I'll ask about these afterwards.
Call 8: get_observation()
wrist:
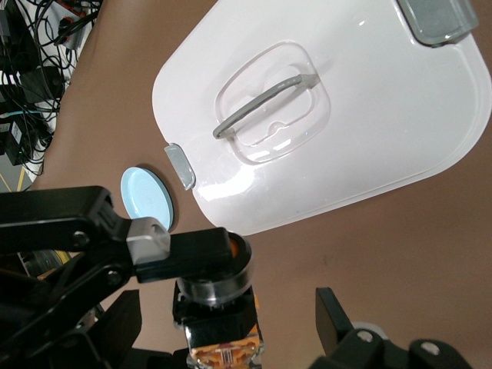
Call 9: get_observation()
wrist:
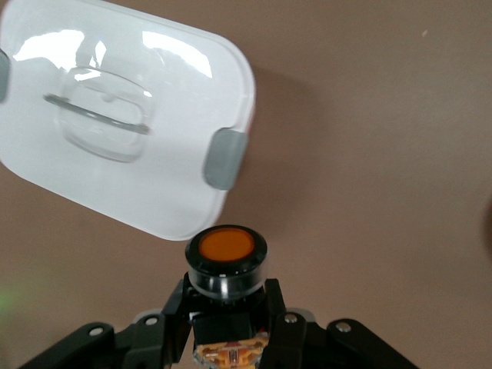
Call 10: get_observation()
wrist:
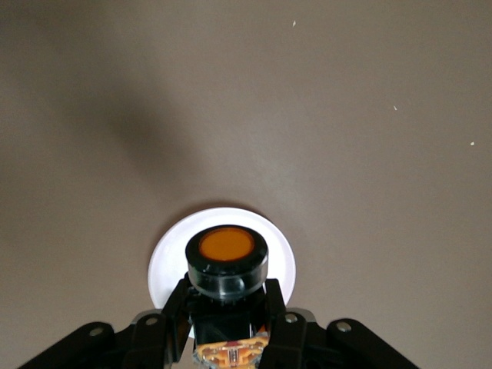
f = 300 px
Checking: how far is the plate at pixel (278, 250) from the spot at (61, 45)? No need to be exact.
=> 34 cm
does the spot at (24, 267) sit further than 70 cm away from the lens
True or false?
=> false
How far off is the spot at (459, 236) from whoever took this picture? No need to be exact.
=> 43 cm
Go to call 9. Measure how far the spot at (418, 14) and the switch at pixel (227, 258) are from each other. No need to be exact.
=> 43 cm
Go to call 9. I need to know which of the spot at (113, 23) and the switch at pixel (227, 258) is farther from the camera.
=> the spot at (113, 23)
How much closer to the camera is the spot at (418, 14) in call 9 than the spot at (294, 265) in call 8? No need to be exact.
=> 14 cm
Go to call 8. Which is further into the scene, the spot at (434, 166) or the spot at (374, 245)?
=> the spot at (374, 245)
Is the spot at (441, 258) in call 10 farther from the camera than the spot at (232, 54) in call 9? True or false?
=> true
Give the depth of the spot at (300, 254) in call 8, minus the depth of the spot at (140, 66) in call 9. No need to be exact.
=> 19 cm
